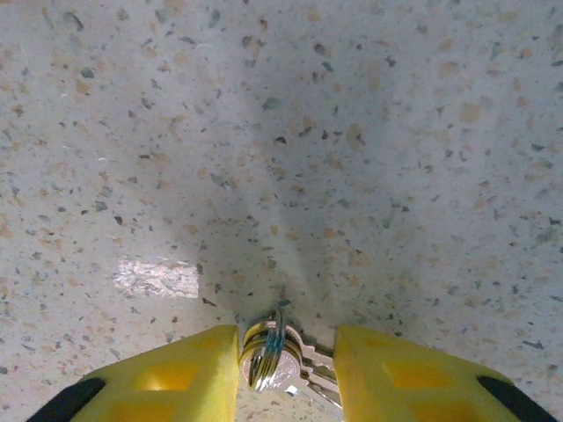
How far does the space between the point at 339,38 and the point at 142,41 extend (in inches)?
1.65

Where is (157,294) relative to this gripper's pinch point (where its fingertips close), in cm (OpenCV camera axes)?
(-3.6, -1.3, 0.2)

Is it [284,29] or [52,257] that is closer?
[284,29]

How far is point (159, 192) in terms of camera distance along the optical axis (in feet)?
0.28

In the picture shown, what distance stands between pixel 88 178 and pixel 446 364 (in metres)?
0.09

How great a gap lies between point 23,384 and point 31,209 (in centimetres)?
6.4

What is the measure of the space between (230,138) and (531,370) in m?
0.10

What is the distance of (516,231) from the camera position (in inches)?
3.10

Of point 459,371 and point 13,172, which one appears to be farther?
point 13,172

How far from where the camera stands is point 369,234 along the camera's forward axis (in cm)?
8.3

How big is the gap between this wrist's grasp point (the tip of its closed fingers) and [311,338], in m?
0.007

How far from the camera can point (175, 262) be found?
91mm

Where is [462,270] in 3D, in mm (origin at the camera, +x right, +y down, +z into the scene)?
(44, 14, 83)

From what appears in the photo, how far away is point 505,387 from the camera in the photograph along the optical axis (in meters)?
0.06

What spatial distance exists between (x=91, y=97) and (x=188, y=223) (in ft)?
0.12

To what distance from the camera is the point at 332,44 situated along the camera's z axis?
0.231ft

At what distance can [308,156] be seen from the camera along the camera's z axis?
0.08m

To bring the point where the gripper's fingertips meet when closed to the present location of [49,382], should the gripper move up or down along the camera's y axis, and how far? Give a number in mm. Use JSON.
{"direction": "down", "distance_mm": 20}

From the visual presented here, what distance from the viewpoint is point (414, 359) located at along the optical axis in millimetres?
70

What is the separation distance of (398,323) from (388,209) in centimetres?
3.2

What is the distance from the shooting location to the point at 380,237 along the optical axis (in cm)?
8.3

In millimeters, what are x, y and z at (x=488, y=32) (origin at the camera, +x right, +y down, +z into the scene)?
(40, -36, 67)

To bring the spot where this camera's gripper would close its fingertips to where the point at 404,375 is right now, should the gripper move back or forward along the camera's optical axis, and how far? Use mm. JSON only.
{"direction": "back", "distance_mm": 22}

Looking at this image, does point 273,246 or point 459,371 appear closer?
point 459,371

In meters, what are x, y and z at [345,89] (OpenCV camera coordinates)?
(0.013, -0.027, 0.073)
